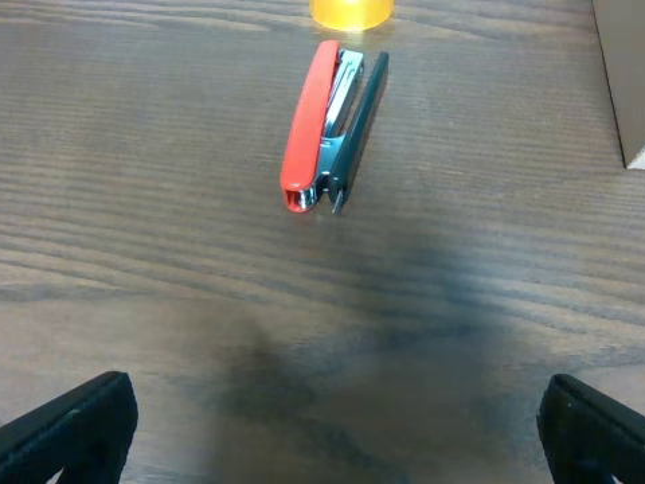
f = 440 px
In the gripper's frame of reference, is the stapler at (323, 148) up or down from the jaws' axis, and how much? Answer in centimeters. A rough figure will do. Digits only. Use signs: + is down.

-2

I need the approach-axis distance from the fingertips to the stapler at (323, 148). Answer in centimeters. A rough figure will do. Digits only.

13

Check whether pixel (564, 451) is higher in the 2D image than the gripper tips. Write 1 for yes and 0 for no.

0

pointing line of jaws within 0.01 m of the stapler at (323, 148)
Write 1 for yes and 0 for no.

0

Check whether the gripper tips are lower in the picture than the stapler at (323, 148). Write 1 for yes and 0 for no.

1

